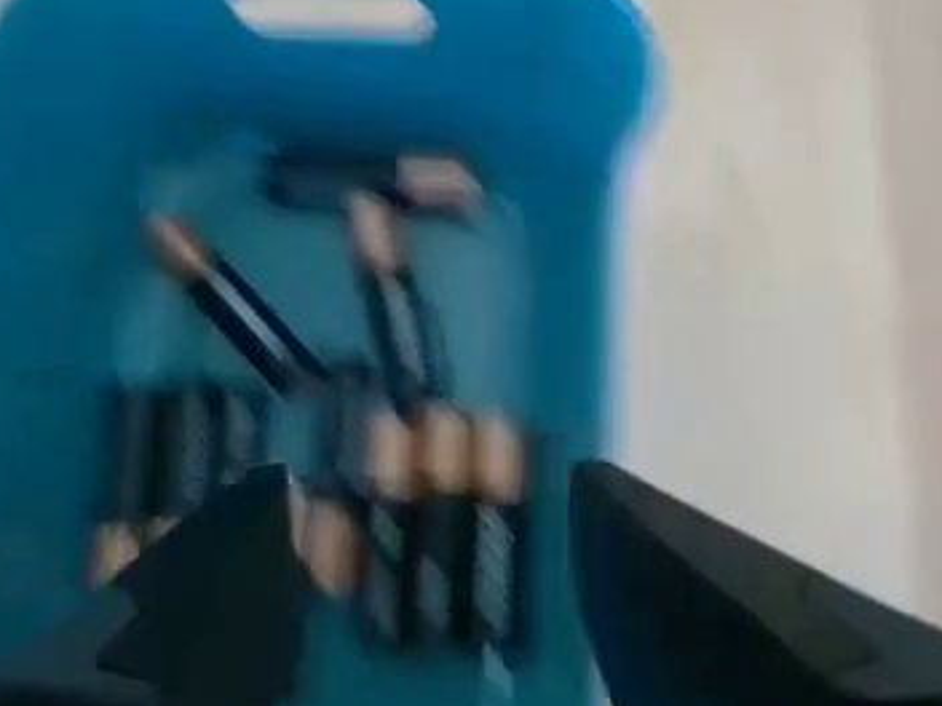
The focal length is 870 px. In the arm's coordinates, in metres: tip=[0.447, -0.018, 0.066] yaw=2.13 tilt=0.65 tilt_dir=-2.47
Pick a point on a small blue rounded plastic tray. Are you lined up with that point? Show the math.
Small blue rounded plastic tray: at (124, 68)
Spot straight below the gripper: (432, 545)
Gap right in the image ≈ -0.052 m
Gap up in the image ≈ 0.080 m
Image right, in the arm's axes = (cos(yaw), sin(yaw)) = (cos(2.13), sin(2.13)) = (-0.531, 0.848)
Image up, in the arm's axes = (-sin(yaw), cos(yaw)) = (-0.848, -0.531)
Move = gap right × image right + gap up × image up = -0.052 × (-0.531, 0.848) + 0.080 × (-0.848, -0.531) = (-0.040, -0.087) m
New position = tip + move = (0.447, -0.018) + (-0.040, -0.087) = (0.407, -0.105) m
Length of the move = √((-0.040)² + (-0.087)²) = 0.096 m
Lined up (within 0.02 m)? 0.096 ≥ 0.02, so no
